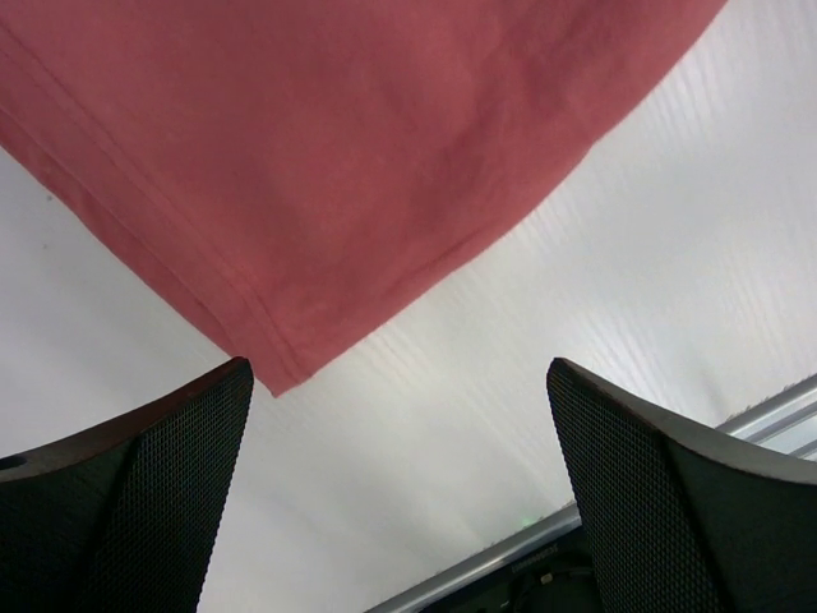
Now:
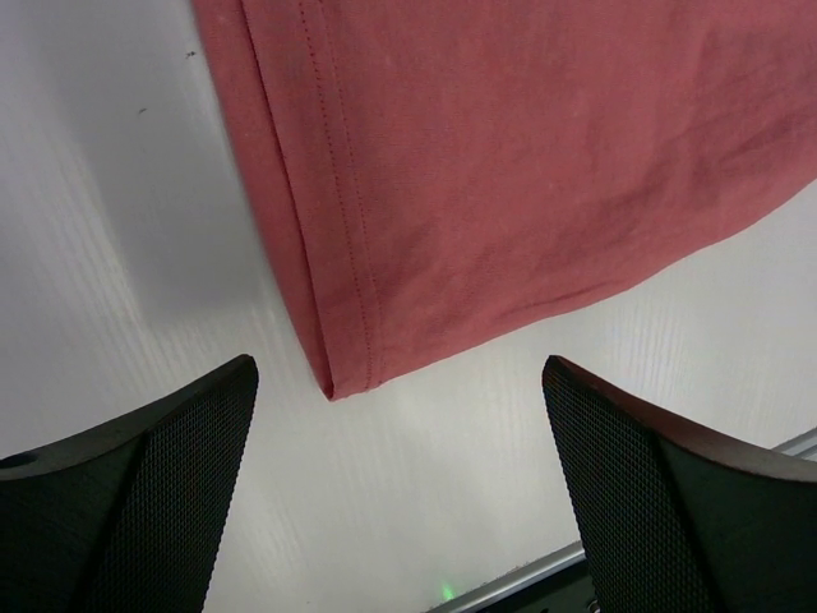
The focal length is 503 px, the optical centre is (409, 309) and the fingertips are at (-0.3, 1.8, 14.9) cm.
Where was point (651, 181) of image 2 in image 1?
[483, 111]
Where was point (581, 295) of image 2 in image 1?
[461, 248]
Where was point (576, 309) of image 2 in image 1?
[464, 264]
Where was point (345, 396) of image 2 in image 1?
[283, 392]
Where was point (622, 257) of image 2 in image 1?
[483, 199]
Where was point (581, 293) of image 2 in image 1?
[460, 245]
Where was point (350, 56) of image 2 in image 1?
[140, 149]
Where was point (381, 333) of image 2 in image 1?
[284, 338]
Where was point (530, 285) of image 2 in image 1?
[403, 256]
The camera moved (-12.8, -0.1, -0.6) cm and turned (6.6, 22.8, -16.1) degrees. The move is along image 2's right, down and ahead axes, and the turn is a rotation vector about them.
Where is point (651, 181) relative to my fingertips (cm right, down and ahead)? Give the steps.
Same point in image 1: (483, 111)
Lens distortion: small
Corrected for the turn = (483, 111) rotated by (-6.6, -22.8, 16.1) degrees = (326, 174)
Parallax in x = 326 - 651 = -325 px
Pixels from centre = 326 - 409 = -83 px
Depth = (focal length · move right - pixels from centre · move ahead) / parallax = (503 · (-12.8) - (-83) · (-0.6)) / (-325) = (-6438.4 - 49.8) / (-325) = -6488.2 / (-325) = 20.0 cm
Right of the camera = (x - centre x) · depth / focal length = (651 - 409) · 20.0 / 503 = 9.6 cm
Down from the camera = (y - centre y) · depth / focal length = (181 - 309) · 20.0 / 503 = -5.1 cm
Offset = (right, down, depth) - fingertips = (9.6, -5.1, 20.0) - (-0.3, 1.8, 14.9) = (9.9, -6.9, 5.1) cm
Between the fingers? no
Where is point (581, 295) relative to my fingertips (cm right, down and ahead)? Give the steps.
Same point in image 1: (461, 248)
Lens distortion: small
Corrected for the turn = (461, 248) rotated by (-6.6, -22.8, 16.1) degrees = (266, 294)
Parallax in x = 266 - 581 = -315 px
Pixels from centre = 266 - 409 = -143 px
Depth = (focal length · move right - pixels from centre · move ahead) / parallax = (503 · (-12.8) - (-143) · (-0.6)) / (-315) = (-6438.4 - 85.8) / (-315) = -6524.2 / (-315) = 20.7 cm
Right of the camera = (x - centre x) · depth / focal length = (581 - 409) · 20.7 / 503 = 7.1 cm
Down from the camera = (y - centre y) · depth / focal length = (295 - 309) · 20.7 / 503 = -0.6 cm
Offset = (right, down, depth) - fingertips = (7.1, -0.6, 20.7) - (-0.3, 1.8, 14.9) = (7.4, -2.4, 5.8) cm
Between the fingers? no
